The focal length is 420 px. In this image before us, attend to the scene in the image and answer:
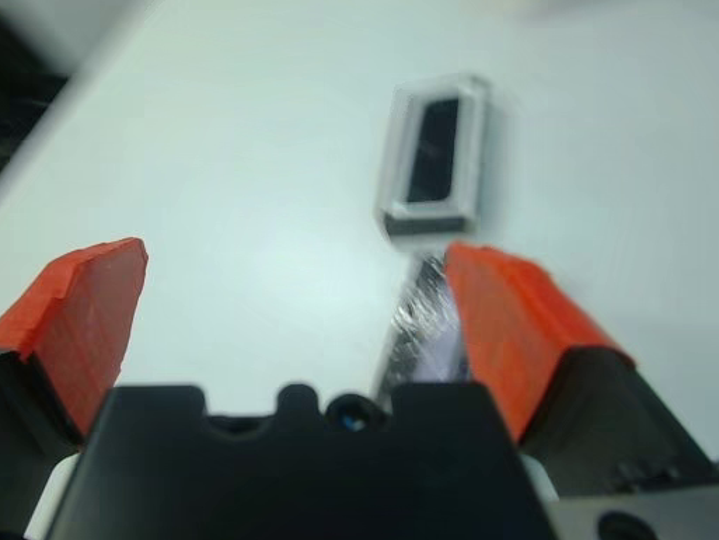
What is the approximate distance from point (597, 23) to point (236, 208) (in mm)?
282

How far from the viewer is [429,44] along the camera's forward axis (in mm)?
372

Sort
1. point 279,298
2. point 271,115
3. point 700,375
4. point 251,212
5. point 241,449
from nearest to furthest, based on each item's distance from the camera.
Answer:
point 241,449 → point 700,375 → point 279,298 → point 251,212 → point 271,115

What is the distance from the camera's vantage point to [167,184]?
40.3 cm

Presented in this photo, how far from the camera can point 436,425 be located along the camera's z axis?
0.06 metres

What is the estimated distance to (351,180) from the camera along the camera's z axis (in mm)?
307

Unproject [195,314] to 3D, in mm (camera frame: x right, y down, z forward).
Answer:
(-115, 31, 283)

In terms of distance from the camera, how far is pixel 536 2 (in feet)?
1.15

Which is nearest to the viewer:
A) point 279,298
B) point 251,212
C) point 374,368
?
point 374,368

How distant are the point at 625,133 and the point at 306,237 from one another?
0.19 meters

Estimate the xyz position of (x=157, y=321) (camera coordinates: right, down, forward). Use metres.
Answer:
(-0.148, 0.038, 0.293)

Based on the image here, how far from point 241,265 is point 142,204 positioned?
18.0 centimetres

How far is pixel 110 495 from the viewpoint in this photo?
0.139 feet

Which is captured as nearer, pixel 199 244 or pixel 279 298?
pixel 279 298

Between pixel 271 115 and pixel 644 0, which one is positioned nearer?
pixel 644 0

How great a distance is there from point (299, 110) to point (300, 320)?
0.741 feet

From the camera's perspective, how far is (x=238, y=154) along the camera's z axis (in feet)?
1.26

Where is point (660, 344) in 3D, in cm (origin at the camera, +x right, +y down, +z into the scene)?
(11.9, 3.0, 18.4)

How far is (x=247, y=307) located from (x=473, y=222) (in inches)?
5.75

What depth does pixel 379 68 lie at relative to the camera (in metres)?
0.38

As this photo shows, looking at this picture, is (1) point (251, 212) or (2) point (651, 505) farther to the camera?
(1) point (251, 212)

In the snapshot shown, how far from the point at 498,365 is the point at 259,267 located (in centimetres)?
21.5

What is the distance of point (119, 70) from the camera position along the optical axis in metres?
0.68
